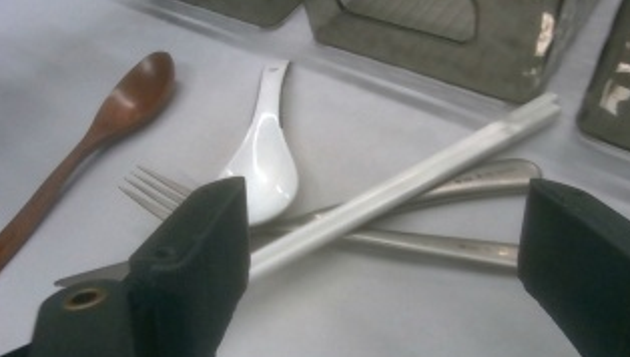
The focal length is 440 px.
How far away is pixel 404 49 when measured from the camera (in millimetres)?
242

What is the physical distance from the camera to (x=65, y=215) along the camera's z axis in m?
0.251

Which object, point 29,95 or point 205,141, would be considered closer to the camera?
point 205,141

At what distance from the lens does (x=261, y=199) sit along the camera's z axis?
0.670ft

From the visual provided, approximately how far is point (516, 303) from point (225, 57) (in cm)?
23.9

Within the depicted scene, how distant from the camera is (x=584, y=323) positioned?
76mm

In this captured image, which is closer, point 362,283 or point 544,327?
point 544,327

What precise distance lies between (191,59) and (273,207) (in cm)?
16.5

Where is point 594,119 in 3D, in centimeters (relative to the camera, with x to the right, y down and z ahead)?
(12.8, -2.7, 19.0)

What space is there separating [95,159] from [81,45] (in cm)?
13.5

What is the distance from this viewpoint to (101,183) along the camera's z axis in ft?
0.850

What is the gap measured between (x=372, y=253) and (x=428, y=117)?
3.37 inches

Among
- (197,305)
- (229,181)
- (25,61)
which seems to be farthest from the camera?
(25,61)

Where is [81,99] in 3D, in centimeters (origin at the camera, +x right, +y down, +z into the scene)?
(-16.1, -5.5, 31.2)

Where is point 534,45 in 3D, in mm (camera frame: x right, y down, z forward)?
(100, -61, 191)

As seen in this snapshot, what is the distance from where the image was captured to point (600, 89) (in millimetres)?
178

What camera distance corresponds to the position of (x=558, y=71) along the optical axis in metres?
0.231

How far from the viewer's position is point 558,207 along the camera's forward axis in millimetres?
83

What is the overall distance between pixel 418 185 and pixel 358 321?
0.065 metres

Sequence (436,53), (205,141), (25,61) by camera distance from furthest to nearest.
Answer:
(25,61), (205,141), (436,53)

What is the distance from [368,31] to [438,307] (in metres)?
0.159

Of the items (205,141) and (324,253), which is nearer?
(324,253)

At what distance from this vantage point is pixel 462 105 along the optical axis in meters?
0.233
